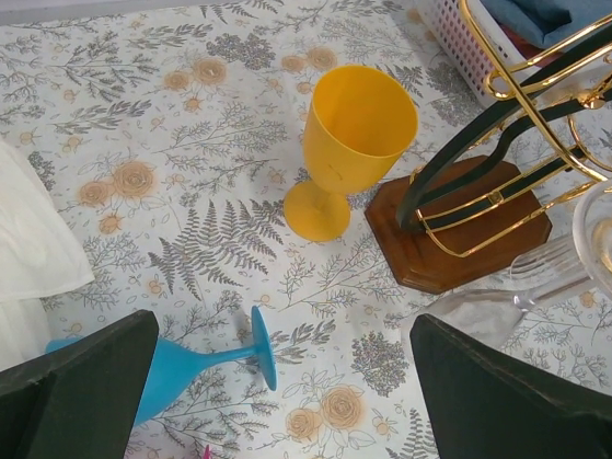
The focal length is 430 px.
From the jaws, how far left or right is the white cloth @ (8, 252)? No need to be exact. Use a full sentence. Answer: The TCP must translate sideways to align with the white cloth @ (8, 252), by 25 cm left.
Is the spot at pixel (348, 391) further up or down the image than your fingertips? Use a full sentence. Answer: In the image, the spot at pixel (348, 391) appears further down.
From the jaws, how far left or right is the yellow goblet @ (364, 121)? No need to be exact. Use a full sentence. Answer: The TCP must translate sideways to align with the yellow goblet @ (364, 121), by 7 cm right.
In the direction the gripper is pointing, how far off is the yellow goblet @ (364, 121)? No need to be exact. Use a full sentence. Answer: The forward offset of the yellow goblet @ (364, 121) from the gripper's fingertips along the gripper's pointing direction is 25 cm.
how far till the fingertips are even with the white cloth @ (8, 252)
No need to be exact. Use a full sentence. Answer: Along the gripper's pointing direction, the white cloth @ (8, 252) lies ahead of the fingertips by 17 cm.
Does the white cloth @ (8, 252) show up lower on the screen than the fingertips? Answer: No.
